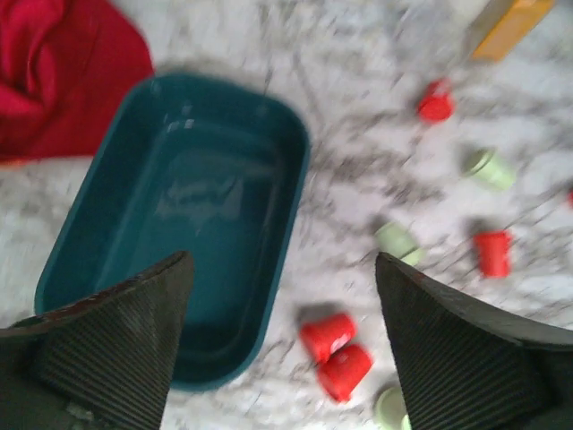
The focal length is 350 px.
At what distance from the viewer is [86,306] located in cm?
8.7

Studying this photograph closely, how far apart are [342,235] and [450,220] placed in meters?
0.117

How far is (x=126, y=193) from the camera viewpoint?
32.0cm

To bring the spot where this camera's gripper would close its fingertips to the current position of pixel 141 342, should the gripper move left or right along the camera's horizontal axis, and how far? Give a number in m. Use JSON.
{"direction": "left", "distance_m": 0.035}

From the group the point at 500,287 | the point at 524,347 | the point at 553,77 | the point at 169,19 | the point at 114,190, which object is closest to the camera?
the point at 524,347

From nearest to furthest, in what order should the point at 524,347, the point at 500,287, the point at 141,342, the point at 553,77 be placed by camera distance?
the point at 524,347
the point at 141,342
the point at 500,287
the point at 553,77

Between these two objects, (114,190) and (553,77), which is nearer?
(114,190)

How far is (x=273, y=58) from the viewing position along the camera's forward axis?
1.305 feet

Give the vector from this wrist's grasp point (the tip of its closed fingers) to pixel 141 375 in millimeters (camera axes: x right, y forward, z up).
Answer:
(-35, -49, -28)

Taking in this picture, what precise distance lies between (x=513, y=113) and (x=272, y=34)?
298mm

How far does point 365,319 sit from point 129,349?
0.868 feet

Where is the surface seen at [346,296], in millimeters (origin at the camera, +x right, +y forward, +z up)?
(56, 328, -74)

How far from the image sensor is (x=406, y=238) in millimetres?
321

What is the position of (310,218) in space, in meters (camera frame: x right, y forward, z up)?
(0.024, 0.347, -0.002)

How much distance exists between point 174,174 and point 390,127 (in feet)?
0.776

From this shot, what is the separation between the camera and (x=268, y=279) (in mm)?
298

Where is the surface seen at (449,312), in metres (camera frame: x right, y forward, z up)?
(0.038, 0.082, -0.023)

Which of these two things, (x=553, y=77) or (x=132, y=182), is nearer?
(x=132, y=182)

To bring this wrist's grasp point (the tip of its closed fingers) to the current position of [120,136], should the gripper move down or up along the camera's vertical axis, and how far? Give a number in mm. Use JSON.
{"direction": "up", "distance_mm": 84}

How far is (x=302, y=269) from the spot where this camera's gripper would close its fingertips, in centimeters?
18.5

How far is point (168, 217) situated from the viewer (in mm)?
332

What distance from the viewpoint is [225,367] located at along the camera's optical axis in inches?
10.67

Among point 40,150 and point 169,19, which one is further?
point 169,19

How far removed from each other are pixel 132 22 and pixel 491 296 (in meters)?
0.469

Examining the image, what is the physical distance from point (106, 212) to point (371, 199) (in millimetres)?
248

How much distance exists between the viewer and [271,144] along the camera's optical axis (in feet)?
1.161

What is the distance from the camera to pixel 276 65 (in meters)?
0.395
